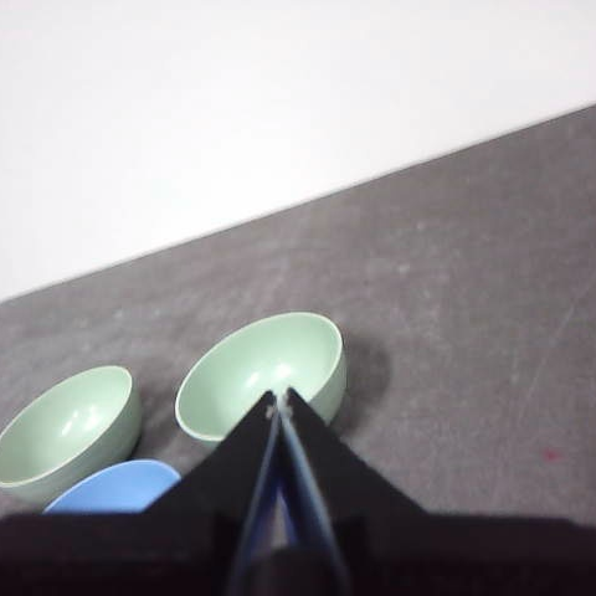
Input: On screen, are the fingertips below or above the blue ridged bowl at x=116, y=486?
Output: In the picture, the fingertips are above the blue ridged bowl at x=116, y=486.
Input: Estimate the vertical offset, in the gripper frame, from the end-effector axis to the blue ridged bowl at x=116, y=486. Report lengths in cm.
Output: You'd move 19.3 cm down.
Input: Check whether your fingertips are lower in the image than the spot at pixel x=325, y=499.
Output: No.
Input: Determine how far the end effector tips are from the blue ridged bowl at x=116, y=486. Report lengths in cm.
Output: That's about 30.2 cm.
